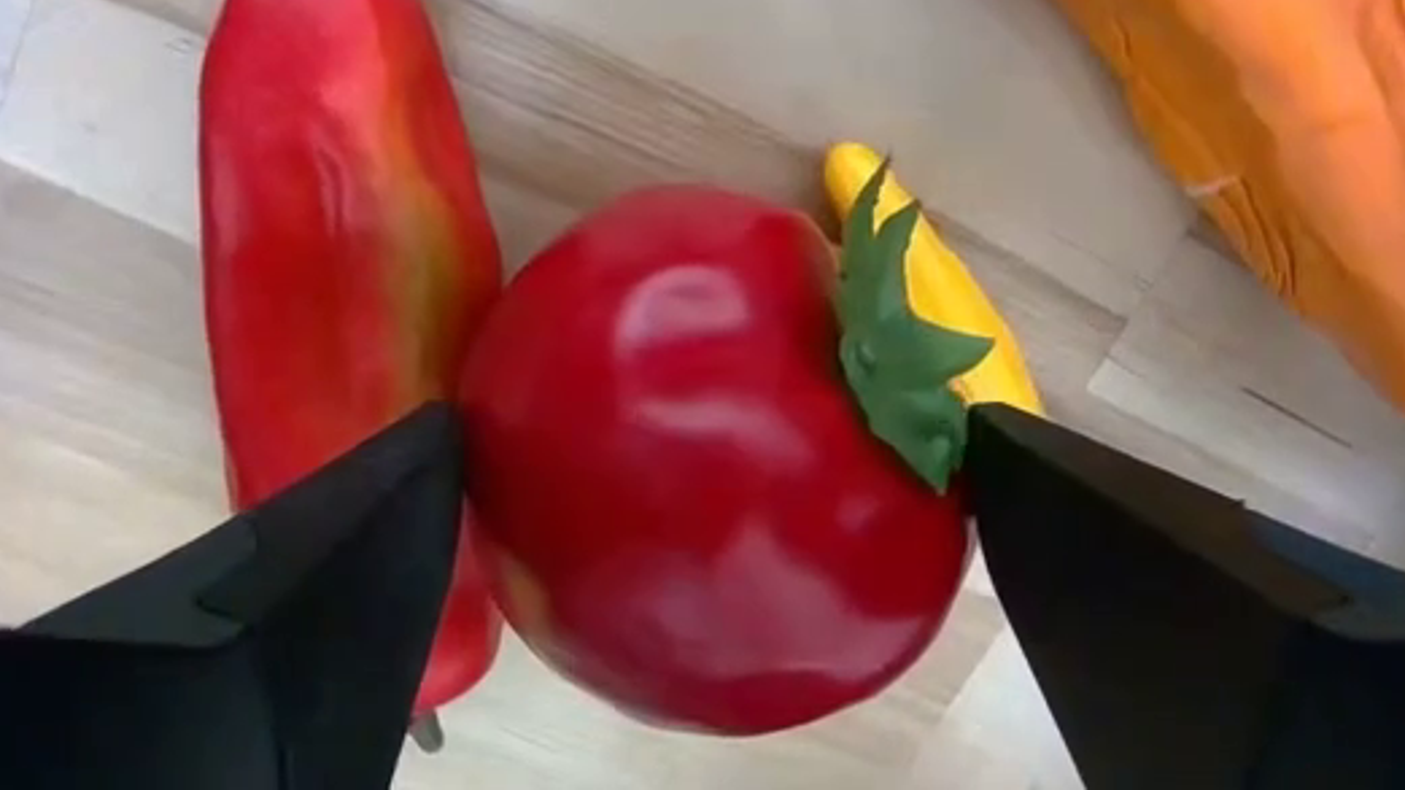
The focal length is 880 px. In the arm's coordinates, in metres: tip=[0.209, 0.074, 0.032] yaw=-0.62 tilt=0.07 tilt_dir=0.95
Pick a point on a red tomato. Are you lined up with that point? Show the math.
Red tomato: pixel (699, 492)
Where the gripper would land: (739, 451)
Error right in the picture ≈ -0.006 m
Error up in the picture ≈ 0.005 m, after correcting for the viewing angle (in raw pixels, the point is below the landing spot)
Picture right, in the arm's axes = (cos(yaw), sin(yaw)) = (cos(-0.62), sin(-0.62)) = (0.814, -0.581)
Picture up, in the arm's axes = (-sin(yaw), cos(yaw)) = (0.581, 0.814)
Move = error right × picture right + error up × picture up = -0.006 × (0.814, -0.581) + 0.005 × (0.581, 0.814) = (-0.002, 0.008) m
New position = tip + move = (0.209, 0.074) + (-0.002, 0.008) = (0.207, 0.082) m
Length of the move = √((-0.002)² + 0.008²) = 0.008 m
Lined up (within 0.02 m)? 0.008 < 0.02, so yes
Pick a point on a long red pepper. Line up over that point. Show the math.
Long red pepper: pixel (335, 225)
Where the gripper would land: (739, 451)
Error right in the picture ≈ -0.052 m
Error up in the picture ≈ 0.025 m
Picture right, in the arm's axes = (cos(yaw), sin(yaw)) = (cos(-0.62), sin(-0.62)) = (0.814, -0.581)
Picture up, in the arm's axes = (-sin(yaw), cos(yaw)) = (0.581, 0.814)
Move = error right × picture right + error up × picture up = -0.052 × (0.814, -0.581) + 0.025 × (0.581, 0.814) = (-0.028, 0.051) m
New position = tip + move = (0.209, 0.074) + (-0.028, 0.051) = (0.181, 0.125) m
Length of the move = √((-0.028)² + 0.051²) = 0.058 m
Lined up before the move (within 0.02 m)? 0.058 ≥ 0.02, so no
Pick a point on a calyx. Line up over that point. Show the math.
Calyx: pixel (899, 346)
Where the gripper would land: (739, 451)
Error right in the picture ≈ 0.016 m
Error up in the picture ≈ 0.017 m
Picture right, in the arm's axes = (cos(yaw), sin(yaw)) = (cos(-0.62), sin(-0.62)) = (0.814, -0.581)
Picture up, in the arm's axes = (-sin(yaw), cos(yaw)) = (0.581, 0.814)
Move = error right × picture right + error up × picture up = 0.016 × (0.814, -0.581) + 0.017 × (0.581, 0.814) = (0.023, 0.005) m
New position = tip + move = (0.209, 0.074) + (0.023, 0.005) = (0.232, 0.079) m
Length of the move = √(0.023² + 0.005²) = 0.024 m
Lined up before the move (within 0.02 m)? 0.024 ≥ 0.02, so no
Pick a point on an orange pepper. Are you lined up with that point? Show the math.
Orange pepper: pixel (1255, 90)
Where the gripper would land: (739, 451)
Error right in the picture ≈ 0.069 m
Error up in the picture ≈ 0.043 m
Picture right, in the arm's axes = (cos(yaw), sin(yaw)) = (cos(-0.62), sin(-0.62)) = (0.814, -0.581)
Picture up, in the arm's axes = (-sin(yaw), cos(yaw)) = (0.581, 0.814)
Move = error right × picture right + error up × picture up = 0.069 × (0.814, -0.581) + 0.043 × (0.581, 0.814) = (0.081, -0.005) m
New position = tip + move = (0.209, 0.074) + (0.081, -0.005) = (0.290, 0.069) m
Length of the move = √(0.081² + (-0.005)²) = 0.081 m
Lined up (within 0.02 m)? 0.081 ≥ 0.02, so no
